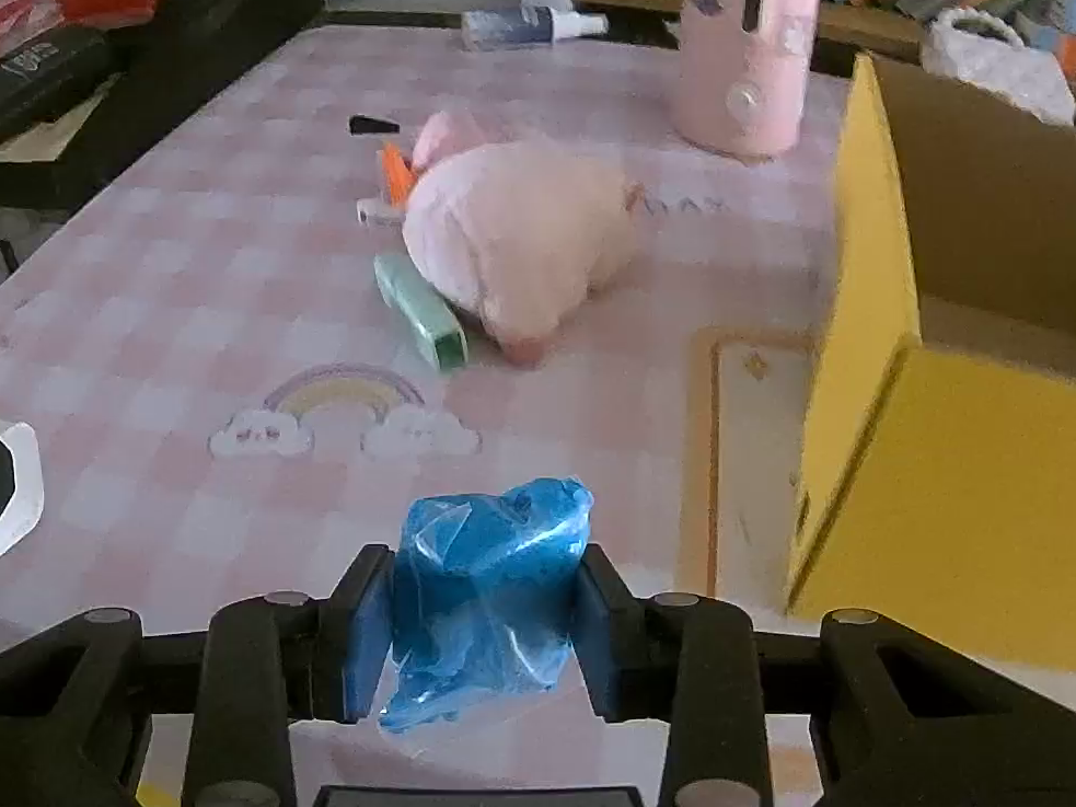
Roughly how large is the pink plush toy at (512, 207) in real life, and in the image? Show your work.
Physical span ≈ 8.1 cm
Edge pixels: (457, 151), (593, 290)
Span in pixels = sqrt((593 - 457)^2 + (290 - 151)^2) = 194 px
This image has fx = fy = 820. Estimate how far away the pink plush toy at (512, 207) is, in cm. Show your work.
Distance = focal length * physical span / span in pixels = 820 * 8.1 / 194 = 34.2 cm
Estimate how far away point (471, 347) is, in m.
0.348
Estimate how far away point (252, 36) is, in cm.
61.7
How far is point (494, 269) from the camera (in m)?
0.312
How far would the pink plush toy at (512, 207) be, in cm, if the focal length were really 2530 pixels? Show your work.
Distance = focal length * physical span / span in pixels = 2530 * 8.1 / 194 = 105.6 cm
